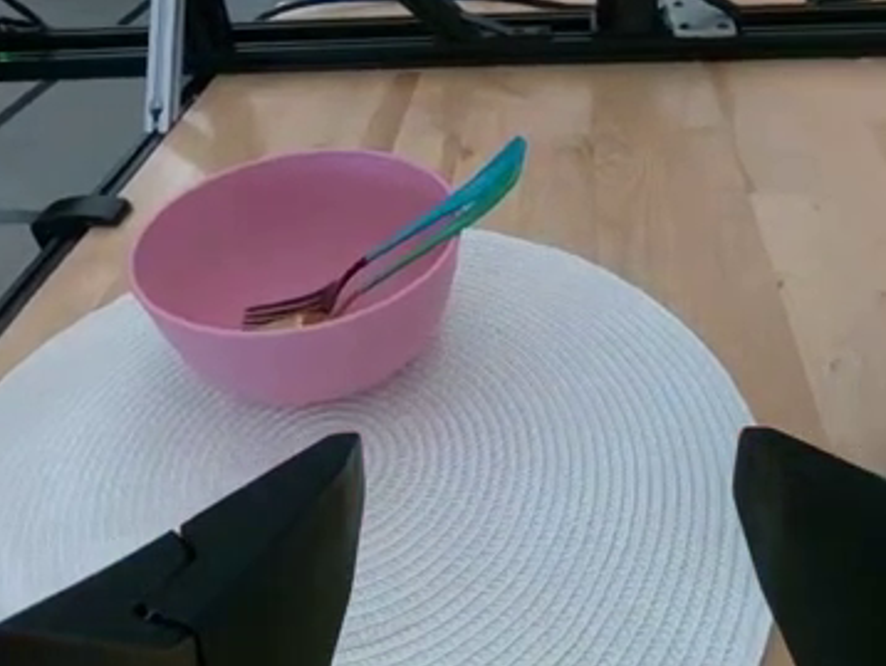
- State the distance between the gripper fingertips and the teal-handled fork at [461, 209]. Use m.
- approx. 0.252 meters
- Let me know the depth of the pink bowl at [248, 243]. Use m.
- approx. 0.403 meters
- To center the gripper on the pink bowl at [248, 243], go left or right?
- left
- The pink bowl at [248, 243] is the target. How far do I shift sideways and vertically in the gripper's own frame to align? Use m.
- 0.121 meters left, 0.049 meters down
